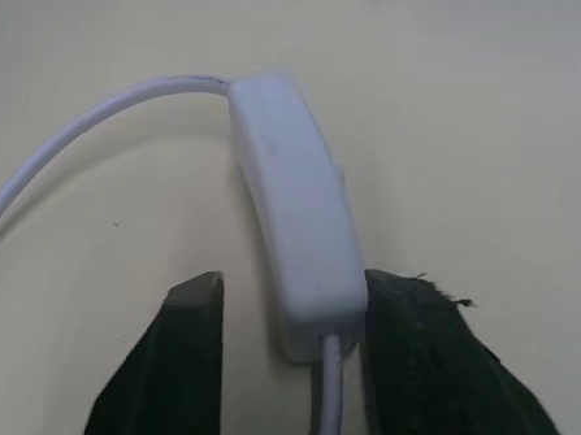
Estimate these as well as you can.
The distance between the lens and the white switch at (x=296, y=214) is 3.6 in.
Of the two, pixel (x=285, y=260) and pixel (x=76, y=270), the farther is pixel (x=76, y=270).
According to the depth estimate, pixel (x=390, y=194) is 4.9 in from the camera.
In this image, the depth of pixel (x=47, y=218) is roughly 4.9 in.
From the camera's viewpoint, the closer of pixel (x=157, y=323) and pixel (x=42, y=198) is pixel (x=157, y=323).
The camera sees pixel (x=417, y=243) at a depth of 4.5 in.
